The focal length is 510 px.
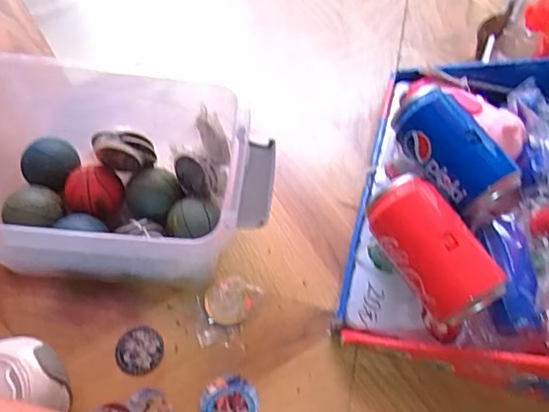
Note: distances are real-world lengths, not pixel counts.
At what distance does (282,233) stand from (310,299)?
0.251 feet

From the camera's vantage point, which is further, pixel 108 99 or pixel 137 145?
pixel 108 99

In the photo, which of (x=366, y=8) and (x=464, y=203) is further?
(x=366, y=8)

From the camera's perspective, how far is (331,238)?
0.55 meters

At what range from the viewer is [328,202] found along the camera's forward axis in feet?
1.90

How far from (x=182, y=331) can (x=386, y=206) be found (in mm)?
233

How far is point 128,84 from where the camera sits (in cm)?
59.8

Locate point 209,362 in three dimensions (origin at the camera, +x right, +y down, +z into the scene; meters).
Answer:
(-0.062, 0.150, 0.491)

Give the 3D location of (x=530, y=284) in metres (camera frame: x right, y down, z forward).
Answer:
(0.211, 0.065, 0.421)

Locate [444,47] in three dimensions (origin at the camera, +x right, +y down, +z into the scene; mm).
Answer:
(227, -212, 683)

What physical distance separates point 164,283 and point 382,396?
239 mm

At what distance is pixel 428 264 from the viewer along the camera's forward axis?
0.40m

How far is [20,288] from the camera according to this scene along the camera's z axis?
0.52 meters

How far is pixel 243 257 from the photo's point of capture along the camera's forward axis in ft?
1.78

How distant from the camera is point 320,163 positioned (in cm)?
60.9

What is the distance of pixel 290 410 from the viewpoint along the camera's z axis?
1.571 feet

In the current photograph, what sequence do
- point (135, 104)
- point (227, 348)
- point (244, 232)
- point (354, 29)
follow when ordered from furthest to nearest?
point (354, 29), point (135, 104), point (244, 232), point (227, 348)

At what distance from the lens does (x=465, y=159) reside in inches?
17.77

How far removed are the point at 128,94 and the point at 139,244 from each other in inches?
10.88

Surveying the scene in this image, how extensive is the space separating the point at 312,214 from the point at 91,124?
289 mm

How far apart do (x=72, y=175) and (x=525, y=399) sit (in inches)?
19.29

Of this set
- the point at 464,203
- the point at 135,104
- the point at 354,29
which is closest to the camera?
the point at 464,203

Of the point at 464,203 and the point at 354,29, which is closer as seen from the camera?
the point at 464,203
